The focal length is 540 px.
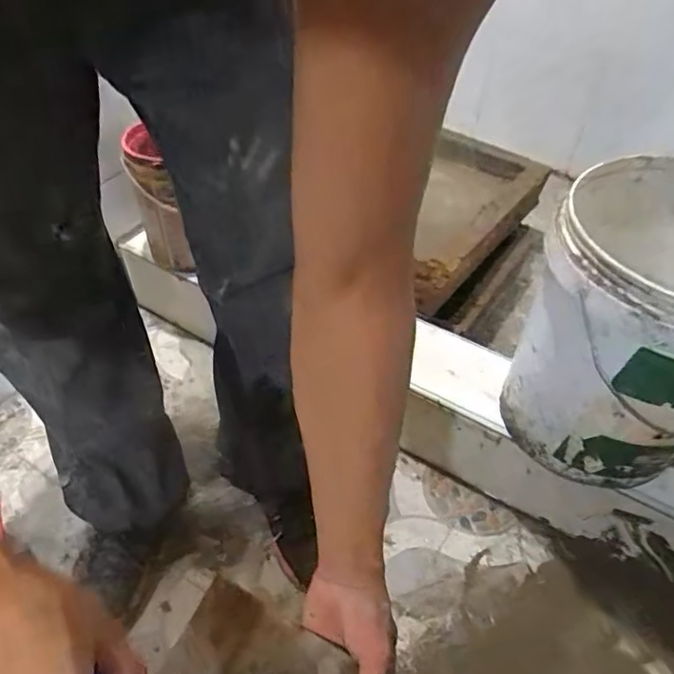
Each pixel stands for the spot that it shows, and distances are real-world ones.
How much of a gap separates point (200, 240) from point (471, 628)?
0.662 metres

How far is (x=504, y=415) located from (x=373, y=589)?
1.495ft

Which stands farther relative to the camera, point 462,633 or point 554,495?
point 554,495

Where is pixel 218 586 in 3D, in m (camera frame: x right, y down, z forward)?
(-0.119, 0.249, 0.493)

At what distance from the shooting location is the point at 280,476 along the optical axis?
2.366ft

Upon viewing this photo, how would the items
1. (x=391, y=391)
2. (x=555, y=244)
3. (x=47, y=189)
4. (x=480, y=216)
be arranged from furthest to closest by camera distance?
(x=480, y=216), (x=555, y=244), (x=47, y=189), (x=391, y=391)

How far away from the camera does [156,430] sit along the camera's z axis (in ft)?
2.354

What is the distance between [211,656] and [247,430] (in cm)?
32.7

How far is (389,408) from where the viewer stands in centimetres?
39.1

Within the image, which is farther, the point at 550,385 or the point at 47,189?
the point at 550,385

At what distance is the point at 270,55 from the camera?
1.698 ft

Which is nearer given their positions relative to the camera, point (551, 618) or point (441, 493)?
point (551, 618)

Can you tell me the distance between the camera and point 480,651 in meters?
0.728

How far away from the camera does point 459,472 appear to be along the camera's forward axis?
92.9cm

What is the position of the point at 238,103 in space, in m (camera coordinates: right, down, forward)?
(-0.091, -0.199, 0.525)

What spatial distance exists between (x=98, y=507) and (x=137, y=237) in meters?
0.550

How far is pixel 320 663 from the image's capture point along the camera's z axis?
1.427 ft

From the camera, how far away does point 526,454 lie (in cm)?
81.3

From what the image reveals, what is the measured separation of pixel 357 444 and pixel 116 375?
15.98 inches

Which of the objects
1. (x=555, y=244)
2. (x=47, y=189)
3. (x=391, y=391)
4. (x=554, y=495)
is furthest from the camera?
(x=554, y=495)

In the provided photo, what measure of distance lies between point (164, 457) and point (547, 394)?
1.695 ft

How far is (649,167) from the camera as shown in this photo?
777 millimetres

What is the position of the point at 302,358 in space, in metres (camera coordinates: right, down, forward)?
(-0.026, 0.020, 0.386)
